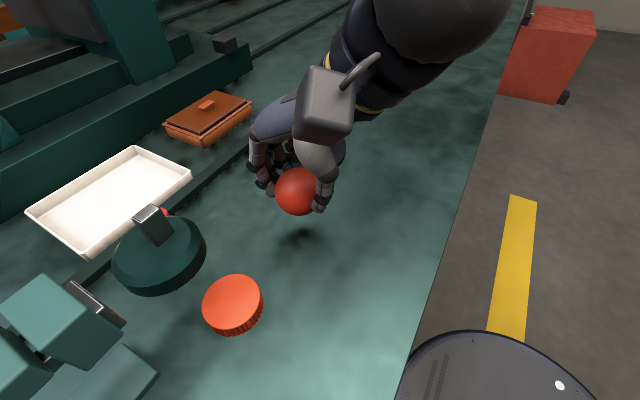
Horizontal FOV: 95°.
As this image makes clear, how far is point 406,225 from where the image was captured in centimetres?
36.6

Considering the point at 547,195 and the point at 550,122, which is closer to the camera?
the point at 547,195

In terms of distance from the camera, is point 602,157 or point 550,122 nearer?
point 602,157

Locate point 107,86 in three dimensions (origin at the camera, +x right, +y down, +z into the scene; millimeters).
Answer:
(-353, -189, 487)

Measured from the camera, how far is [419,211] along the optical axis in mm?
381

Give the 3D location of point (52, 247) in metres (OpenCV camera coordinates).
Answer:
(-0.324, 0.058, 0.355)

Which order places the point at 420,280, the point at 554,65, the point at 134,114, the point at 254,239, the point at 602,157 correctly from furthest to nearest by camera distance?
the point at 554,65 > the point at 602,157 > the point at 134,114 > the point at 254,239 > the point at 420,280

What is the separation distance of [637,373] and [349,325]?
1.266m

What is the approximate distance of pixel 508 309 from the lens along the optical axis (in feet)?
3.567

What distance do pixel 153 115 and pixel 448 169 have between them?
19.59 inches

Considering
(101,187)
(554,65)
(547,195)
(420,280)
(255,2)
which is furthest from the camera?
(554,65)

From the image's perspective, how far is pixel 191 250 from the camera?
0.755 feet

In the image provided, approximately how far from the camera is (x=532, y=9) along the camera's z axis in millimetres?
1887

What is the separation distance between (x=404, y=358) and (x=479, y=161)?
1.671m

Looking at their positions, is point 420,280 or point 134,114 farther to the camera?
point 134,114

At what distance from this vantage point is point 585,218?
1.373 metres

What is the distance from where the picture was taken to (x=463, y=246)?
4.211ft

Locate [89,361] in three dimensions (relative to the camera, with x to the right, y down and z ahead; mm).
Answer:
(-148, 103, 188)

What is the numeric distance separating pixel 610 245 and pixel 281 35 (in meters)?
1.579

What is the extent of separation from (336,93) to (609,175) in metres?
2.115

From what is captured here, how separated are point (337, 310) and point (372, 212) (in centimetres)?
13.8

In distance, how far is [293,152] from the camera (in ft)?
1.141

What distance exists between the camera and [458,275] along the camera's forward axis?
1.190 m
